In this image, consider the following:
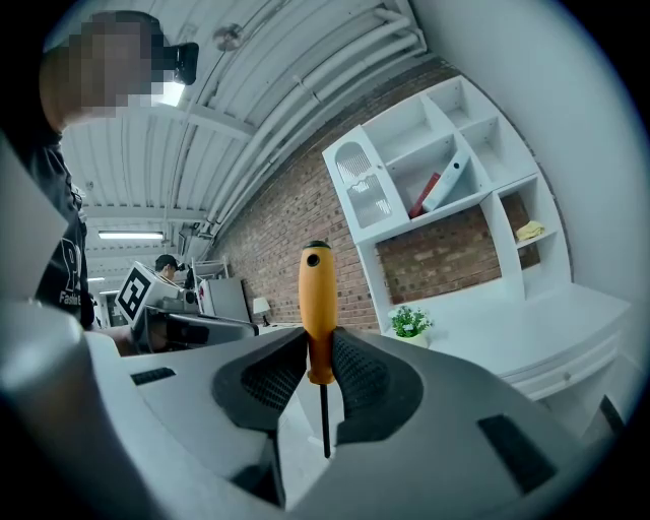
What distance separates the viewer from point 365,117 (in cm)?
100.6

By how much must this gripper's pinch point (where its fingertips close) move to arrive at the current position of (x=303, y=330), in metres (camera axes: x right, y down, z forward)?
(-0.006, 0.000, -0.007)

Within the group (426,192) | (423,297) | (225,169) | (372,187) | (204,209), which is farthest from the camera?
(204,209)

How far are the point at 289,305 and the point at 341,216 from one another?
109.6 cm

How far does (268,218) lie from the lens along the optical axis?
5.938 feet

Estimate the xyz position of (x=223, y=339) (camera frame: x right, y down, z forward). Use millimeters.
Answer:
(-109, 94, 141)

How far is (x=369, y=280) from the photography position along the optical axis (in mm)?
780

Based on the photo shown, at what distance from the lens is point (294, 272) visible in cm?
156.8

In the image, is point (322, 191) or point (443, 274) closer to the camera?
point (443, 274)

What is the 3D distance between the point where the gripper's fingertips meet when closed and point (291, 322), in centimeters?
171.7

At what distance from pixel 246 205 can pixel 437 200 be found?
239.0 cm

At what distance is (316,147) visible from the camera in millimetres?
1332

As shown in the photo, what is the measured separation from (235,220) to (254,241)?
817 millimetres

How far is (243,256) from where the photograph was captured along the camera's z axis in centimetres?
227.7

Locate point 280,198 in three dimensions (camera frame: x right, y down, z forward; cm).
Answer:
(-46.5, -64.5, 165.9)

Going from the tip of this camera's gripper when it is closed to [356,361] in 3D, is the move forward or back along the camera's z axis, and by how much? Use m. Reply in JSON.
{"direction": "back", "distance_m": 0.032}

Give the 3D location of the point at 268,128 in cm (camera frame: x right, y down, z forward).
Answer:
(-47.6, -114.1, 110.8)

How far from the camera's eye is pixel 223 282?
202.9 cm

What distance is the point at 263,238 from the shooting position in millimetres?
1891

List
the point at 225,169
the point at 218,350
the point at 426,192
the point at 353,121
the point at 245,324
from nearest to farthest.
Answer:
the point at 218,350 < the point at 245,324 < the point at 426,192 < the point at 353,121 < the point at 225,169

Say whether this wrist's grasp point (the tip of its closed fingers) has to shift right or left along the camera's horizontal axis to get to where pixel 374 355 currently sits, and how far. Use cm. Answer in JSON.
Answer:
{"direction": "right", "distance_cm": 3.2}

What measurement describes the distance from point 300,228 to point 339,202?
0.48 meters

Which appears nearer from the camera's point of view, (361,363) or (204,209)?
(361,363)

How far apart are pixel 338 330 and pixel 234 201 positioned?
2.42 m

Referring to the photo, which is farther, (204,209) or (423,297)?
(204,209)

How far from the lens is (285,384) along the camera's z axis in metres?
0.07

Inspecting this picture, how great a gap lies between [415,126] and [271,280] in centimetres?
201.4
